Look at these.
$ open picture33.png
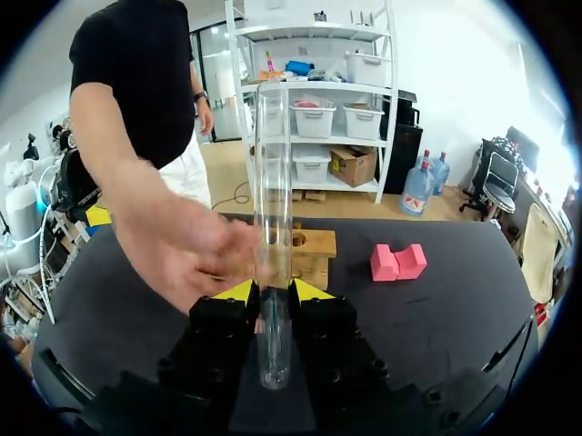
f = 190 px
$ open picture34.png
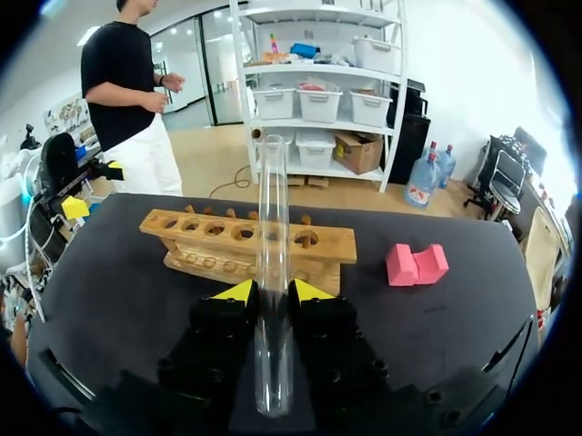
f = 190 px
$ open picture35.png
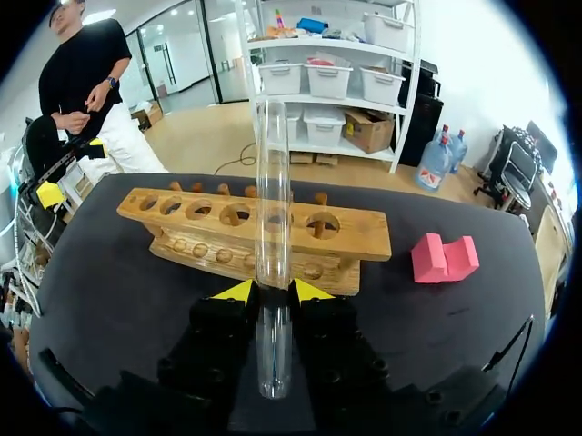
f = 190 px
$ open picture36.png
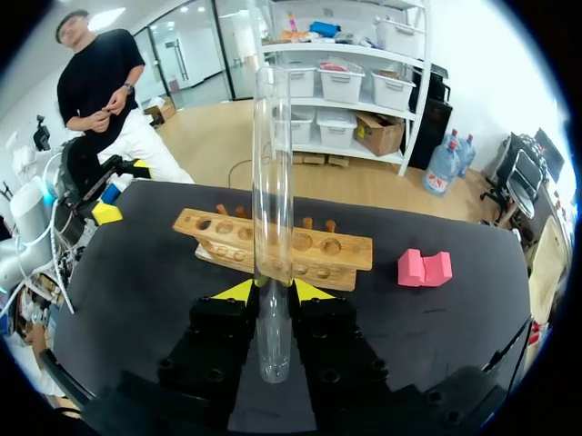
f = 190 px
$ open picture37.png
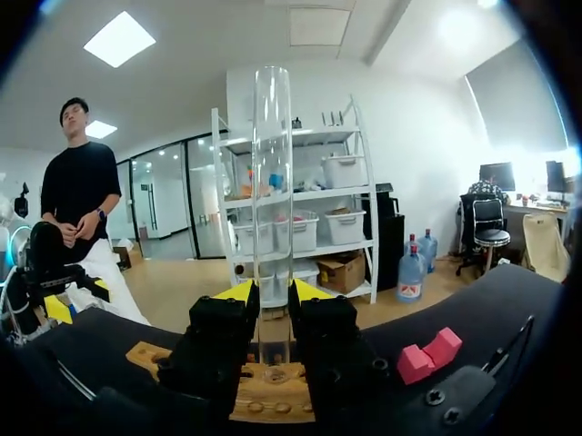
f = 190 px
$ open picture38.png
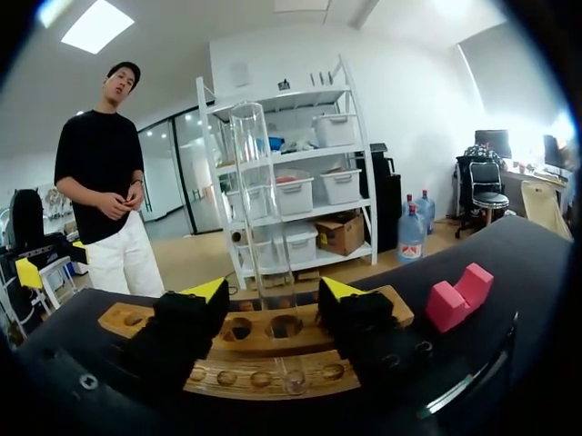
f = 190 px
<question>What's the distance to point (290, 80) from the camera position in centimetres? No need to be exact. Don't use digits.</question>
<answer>One hundred fifty-seven centimetres.</answer>
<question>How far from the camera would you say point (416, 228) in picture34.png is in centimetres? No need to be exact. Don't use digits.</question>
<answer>Twenty-seven centimetres.</answer>
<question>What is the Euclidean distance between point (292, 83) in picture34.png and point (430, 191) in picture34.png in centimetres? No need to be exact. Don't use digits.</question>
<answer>One hundred fifty-one centimetres.</answer>
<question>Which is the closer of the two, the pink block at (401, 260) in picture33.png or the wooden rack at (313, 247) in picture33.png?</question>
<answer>The wooden rack.</answer>
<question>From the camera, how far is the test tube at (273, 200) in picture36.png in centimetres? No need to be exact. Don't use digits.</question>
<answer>Ten centimetres.</answer>
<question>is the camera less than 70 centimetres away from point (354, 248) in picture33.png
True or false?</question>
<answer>True.</answer>
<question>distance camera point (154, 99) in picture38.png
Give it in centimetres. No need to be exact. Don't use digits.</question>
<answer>Two hundred fifty centimetres.</answer>
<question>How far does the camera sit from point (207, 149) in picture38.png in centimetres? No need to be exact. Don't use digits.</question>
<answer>One hundred twenty-six centimetres.</answer>
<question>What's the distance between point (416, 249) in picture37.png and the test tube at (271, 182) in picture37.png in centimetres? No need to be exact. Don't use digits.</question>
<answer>One hundred sixty-six centimetres.</answer>
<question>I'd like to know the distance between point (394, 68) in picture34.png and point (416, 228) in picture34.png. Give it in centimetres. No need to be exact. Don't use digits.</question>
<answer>One hundred twenty-five centimetres.</answer>
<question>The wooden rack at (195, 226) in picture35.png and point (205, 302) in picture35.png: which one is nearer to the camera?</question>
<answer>Point (205, 302) in picture35.png.</answer>
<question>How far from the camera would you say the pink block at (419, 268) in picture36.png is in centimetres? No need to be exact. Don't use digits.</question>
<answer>Twenty centimetres.</answer>
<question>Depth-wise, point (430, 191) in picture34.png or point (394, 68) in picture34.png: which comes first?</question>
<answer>Point (394, 68) in picture34.png.</answer>
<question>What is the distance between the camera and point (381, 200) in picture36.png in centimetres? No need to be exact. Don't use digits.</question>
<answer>One hundred twenty-eight centimetres.</answer>
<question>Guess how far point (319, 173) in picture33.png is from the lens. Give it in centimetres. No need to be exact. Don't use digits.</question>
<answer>One hundred fifty-two centimetres.</answer>
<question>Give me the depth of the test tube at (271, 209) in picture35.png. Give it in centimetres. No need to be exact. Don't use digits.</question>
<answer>Eleven centimetres.</answer>
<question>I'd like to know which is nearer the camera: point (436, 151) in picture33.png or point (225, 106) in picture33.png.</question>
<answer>Point (436, 151) in picture33.png.</answer>
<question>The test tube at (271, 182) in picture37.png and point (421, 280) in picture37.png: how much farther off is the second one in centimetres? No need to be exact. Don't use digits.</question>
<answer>One hundred seven centimetres.</answer>
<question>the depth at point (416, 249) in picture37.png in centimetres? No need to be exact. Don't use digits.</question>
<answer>One hundred twenty-six centimetres.</answer>
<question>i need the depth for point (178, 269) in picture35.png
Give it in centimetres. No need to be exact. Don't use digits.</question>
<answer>Nineteen centimetres.</answer>
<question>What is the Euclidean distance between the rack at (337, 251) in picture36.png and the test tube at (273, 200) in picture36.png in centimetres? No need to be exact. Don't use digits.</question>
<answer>Eleven centimetres.</answer>
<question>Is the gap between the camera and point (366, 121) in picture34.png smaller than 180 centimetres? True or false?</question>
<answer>True.</answer>
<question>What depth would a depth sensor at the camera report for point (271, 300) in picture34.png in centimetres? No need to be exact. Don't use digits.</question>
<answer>Ten centimetres.</answer>
